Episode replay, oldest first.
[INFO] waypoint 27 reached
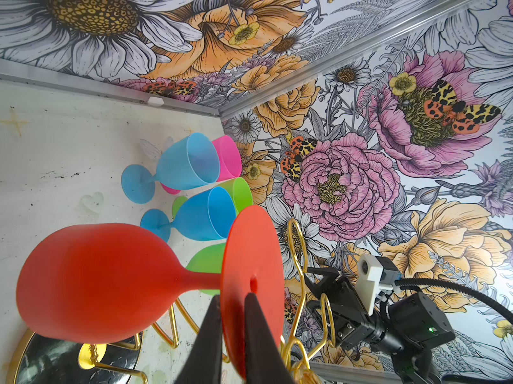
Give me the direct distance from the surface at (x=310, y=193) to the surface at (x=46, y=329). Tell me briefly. I get 29.6 inches.
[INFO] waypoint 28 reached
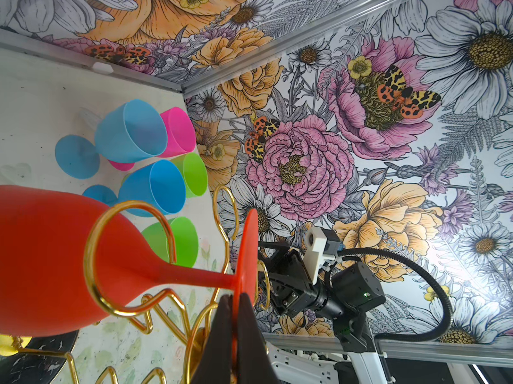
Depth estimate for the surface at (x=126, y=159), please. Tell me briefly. Maybe 12.4 inches.
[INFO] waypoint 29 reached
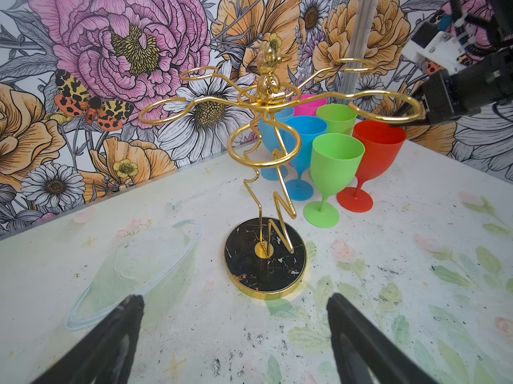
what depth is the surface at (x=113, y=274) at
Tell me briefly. About 15.8 inches.
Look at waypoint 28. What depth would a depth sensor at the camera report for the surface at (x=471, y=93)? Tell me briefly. 24.4 inches.
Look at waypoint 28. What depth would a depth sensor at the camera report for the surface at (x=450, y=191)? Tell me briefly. Close to 27.1 inches.
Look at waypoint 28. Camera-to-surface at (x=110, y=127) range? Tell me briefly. Close to 11.1 inches.
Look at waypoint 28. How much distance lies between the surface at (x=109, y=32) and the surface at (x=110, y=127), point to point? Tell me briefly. About 9.4 inches.
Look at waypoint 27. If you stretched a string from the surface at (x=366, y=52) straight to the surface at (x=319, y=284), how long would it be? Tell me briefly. Just about 24.8 inches.
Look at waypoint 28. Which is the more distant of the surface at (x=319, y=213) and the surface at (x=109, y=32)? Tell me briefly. That would be the surface at (x=319, y=213).
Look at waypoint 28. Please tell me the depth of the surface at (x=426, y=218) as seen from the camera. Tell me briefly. Depth: 28.4 inches.
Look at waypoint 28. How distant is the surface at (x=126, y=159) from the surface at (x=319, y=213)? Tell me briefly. About 25.5 inches apart.
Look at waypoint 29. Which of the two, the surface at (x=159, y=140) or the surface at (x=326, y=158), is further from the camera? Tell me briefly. The farther one is the surface at (x=159, y=140).
